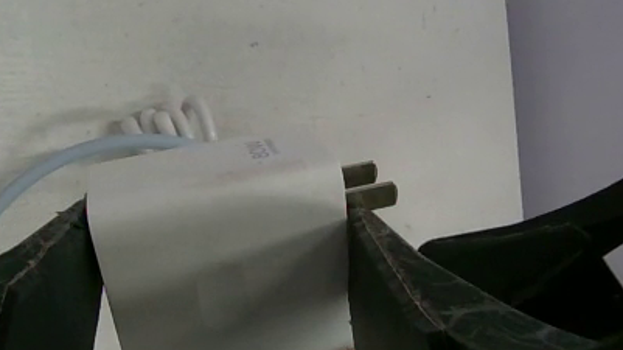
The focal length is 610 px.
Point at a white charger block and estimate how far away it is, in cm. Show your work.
Pixel: (219, 238)
Endpoints: (104, 283), (346, 227)
Apparent span = √((346 − 104)² + (283 − 227)²) = 248 px
True span ≈ 5.4 cm
Distance from the camera = focal length × true span ÷ apparent span = 610 × 5.4 ÷ 248 = 13.3 cm
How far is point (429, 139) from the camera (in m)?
0.556
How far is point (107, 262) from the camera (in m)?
0.127
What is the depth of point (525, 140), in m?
0.733
